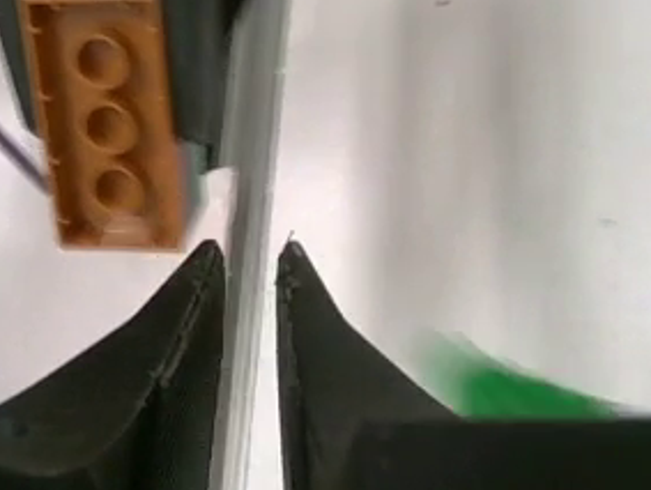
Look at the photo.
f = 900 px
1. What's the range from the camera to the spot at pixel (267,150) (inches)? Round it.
21 in
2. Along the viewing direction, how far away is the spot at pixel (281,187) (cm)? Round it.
52 cm
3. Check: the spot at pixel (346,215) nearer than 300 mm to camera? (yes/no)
no
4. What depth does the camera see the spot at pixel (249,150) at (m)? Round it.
0.55 m
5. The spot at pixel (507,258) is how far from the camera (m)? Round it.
0.40 m
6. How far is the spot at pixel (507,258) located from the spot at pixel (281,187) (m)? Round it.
0.16 m
